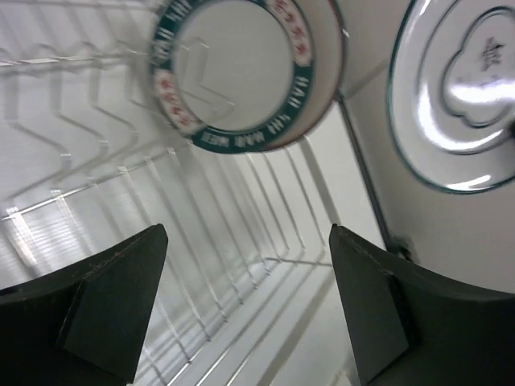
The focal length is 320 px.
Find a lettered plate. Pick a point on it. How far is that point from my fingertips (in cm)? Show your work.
Where the fingertips would meet: at (246, 232), depth ≈ 14.9 cm
Lettered plate: at (245, 71), depth ≈ 32.6 cm
Forward = object depth - fingertip depth = 32.6 - 14.9 = 17.7 cm
Right of the fingertips ≈ -0.9 cm
Down from the fingertips ≈ -14.5 cm
Total distance = sqrt(forward^2 + right^2 + down^2) = sqrt(17.7^2 + (-0.9)^2 + (-14.5)^2) = 22.9 cm
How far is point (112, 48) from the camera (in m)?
0.34
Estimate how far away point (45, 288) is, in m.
0.08
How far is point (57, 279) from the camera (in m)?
0.08
